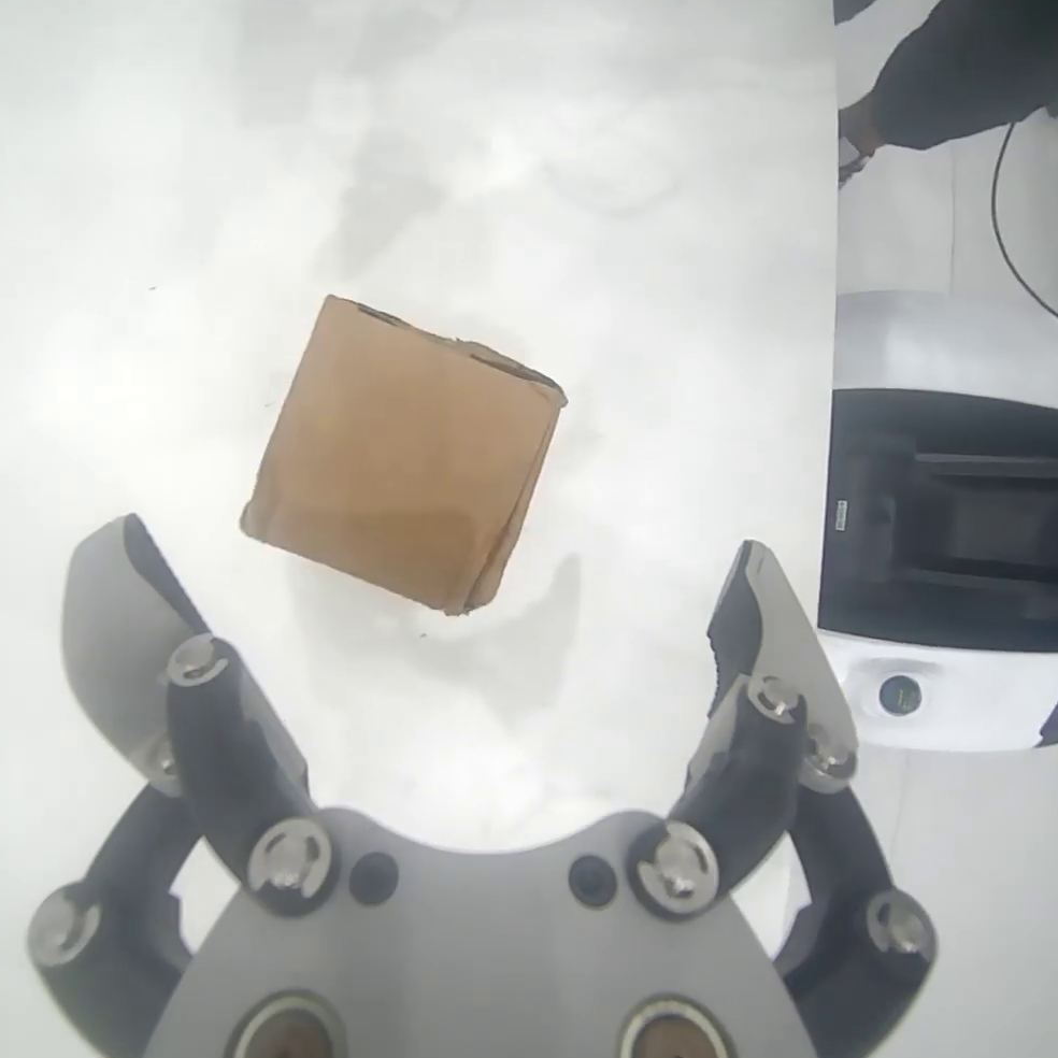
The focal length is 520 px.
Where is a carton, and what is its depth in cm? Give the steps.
Position in the image: (405, 466)
Endpoints: (282, 409), (528, 505)
Size in the image = √((528 - 282)² + (505 - 409)²) = 264 px
Actual size ≈ 8.2 cm
Depth = focal length · actual size / size in the image = 520 · 8.2 / 264 = 16.2 cm
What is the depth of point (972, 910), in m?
0.992
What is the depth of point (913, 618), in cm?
63.1
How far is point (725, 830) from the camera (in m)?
0.063
